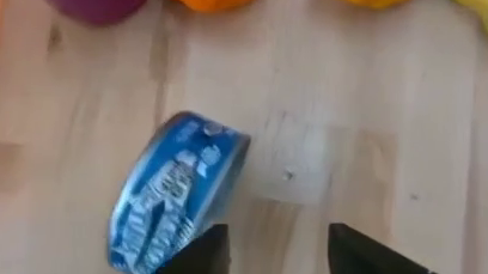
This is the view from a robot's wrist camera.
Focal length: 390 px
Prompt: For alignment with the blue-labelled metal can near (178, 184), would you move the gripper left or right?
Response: Left

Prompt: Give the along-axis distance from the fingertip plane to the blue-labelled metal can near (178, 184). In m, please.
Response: 0.042 meters

